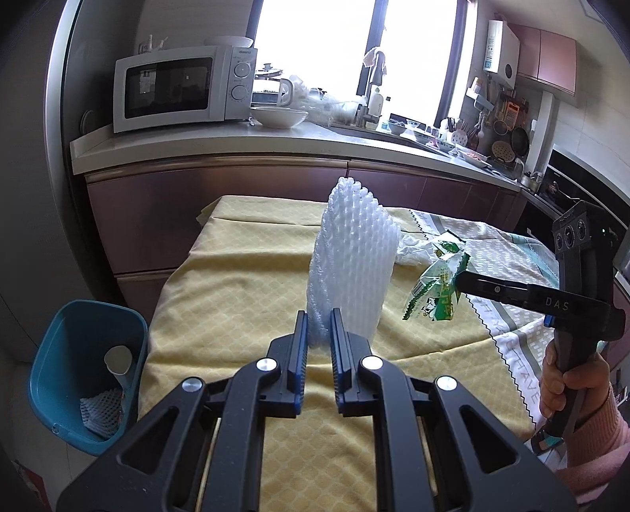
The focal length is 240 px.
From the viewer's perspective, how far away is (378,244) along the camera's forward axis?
144 mm

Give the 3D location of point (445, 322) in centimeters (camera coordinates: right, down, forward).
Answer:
(15.3, 7.8, 25.1)

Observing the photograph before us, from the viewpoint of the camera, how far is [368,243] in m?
0.141

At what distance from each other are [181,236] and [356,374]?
24.85 inches

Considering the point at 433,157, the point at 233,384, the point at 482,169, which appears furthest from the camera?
the point at 482,169

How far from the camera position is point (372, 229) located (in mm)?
144

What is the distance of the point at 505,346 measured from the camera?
0.224 m

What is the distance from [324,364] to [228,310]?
103 millimetres

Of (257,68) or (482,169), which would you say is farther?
(482,169)

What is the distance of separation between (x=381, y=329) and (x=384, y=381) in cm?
17.1

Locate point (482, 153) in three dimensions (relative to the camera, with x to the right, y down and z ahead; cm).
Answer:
(133.8, -81.6, 148.3)

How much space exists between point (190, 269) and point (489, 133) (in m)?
2.167

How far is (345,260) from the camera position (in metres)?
0.135

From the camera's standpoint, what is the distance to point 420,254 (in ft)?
1.033

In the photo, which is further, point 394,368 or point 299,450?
point 299,450

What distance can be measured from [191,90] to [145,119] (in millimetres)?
161

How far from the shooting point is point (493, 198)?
1062mm

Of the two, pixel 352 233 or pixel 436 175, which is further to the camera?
pixel 436 175

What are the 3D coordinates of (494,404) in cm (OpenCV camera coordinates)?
(18.2, 15.1, 16.2)

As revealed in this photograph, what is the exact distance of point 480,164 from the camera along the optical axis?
1.049 meters

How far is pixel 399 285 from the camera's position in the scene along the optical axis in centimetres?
29.3

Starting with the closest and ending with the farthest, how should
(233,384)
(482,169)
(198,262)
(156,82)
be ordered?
(233,384), (198,262), (156,82), (482,169)

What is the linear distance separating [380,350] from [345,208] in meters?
0.142
